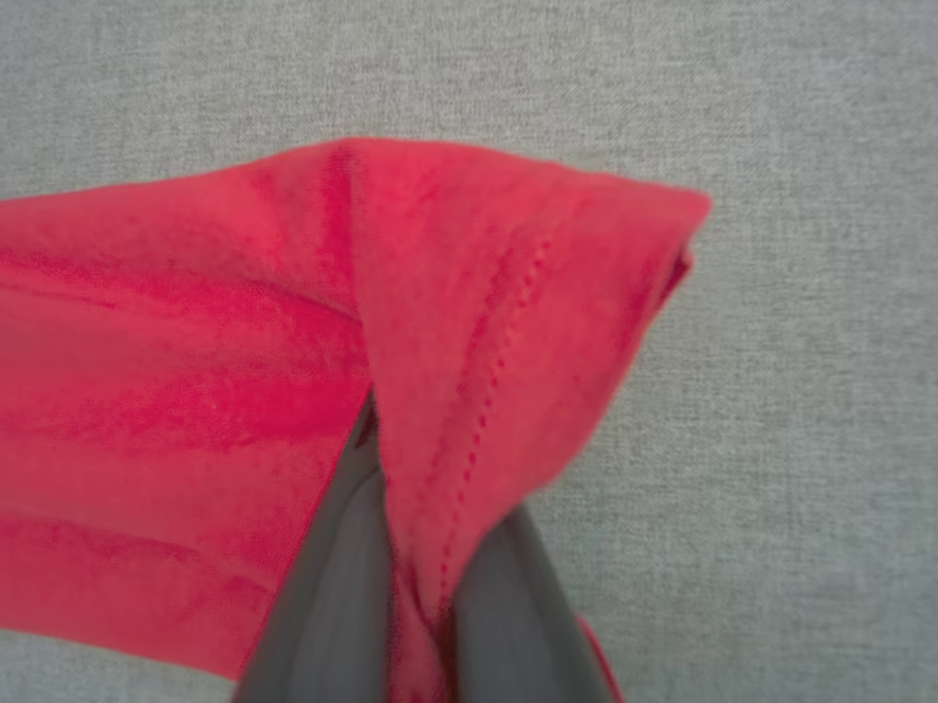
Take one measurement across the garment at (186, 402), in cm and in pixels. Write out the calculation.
Actual size: about 13.8 cm
Edge pixels: (148, 656), (222, 171)
Size in pixels = sqrt((222 - 148)^2 + (656 - 171)^2) = 491 px
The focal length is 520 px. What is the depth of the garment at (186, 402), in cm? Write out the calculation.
Distance = focal length * actual size / size in pixels = 520 * 13.8 / 491 = 14.6 cm
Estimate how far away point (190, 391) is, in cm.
14.3
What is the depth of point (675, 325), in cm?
12.6
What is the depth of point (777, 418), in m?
0.121
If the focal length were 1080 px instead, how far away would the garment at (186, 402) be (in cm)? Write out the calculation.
Distance = focal length * actual size / size in pixels = 1080 * 13.8 / 491 = 30.4 cm
